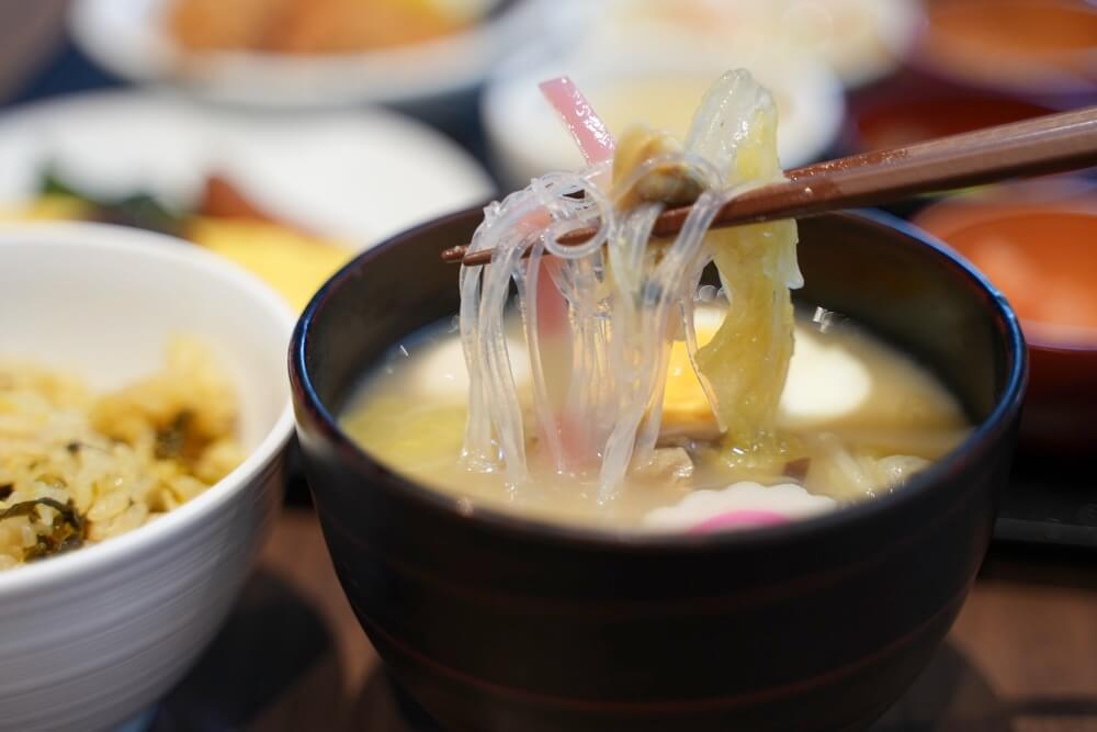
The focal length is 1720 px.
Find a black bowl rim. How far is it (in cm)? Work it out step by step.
Position in the image: (640, 536)
Endpoints: (300, 426), (1018, 409)
Size in pixels = √((1018 − 300)² + (426 − 409)²) = 718 px
Physical size ≈ 10.1 cm
Depth = focal length × physical size ÷ size in pixels = 1720 × 10.1 ÷ 718 = 24.2 cm
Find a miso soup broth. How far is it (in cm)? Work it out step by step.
Position in the image: (692, 464)
Endpoints: (350, 434), (964, 434)
Size in pixels = 964 − 350 = 614 px
Physical size ≈ 10.5 cm
Depth = focal length × physical size ÷ size in pixels = 1720 × 10.5 ÷ 614 = 29.4 cm
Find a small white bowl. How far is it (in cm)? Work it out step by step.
Position in the image: (633, 90)
Endpoints: (482, 113), (840, 97)
Size in pixels = √((840 − 482)² + (113 − 97)²) = 358 px
Physical size ≈ 10.8 cm
Depth = focal length × physical size ÷ size in pixels = 1720 × 10.8 ÷ 358 = 51.9 cm
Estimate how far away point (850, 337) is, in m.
0.316
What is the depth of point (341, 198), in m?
0.496
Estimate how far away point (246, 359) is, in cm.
32.9
